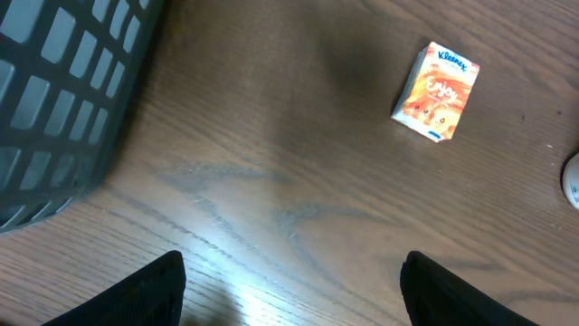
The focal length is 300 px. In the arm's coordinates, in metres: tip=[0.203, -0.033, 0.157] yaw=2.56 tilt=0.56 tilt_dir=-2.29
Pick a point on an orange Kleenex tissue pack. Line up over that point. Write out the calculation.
Orange Kleenex tissue pack: at (431, 104)
Going straight down, the gripper lands at: (273, 219)
Gap right in the picture ~ 0.131 m
Gap up in the picture ~ 0.099 m
Picture right, in the arm's axes = (cos(yaw), sin(yaw)) = (cos(2.56), sin(2.56)) = (-0.836, 0.549)
Picture up, in the arm's axes = (-sin(yaw), cos(yaw)) = (-0.549, -0.836)
Move = gap right * picture right + gap up * picture up = 0.131 * (-0.836, 0.549) + 0.099 * (-0.549, -0.836) = (-0.164, -0.011) m
Goal = tip + move = (0.203, -0.033) + (-0.164, -0.011) = (0.039, -0.044) m
Length of the move = sqrt((-0.164)**2 + (-0.011)**2) = 0.164 m
Lined up before the move (within 0.02 m)? 0.164 >= 0.02, so no
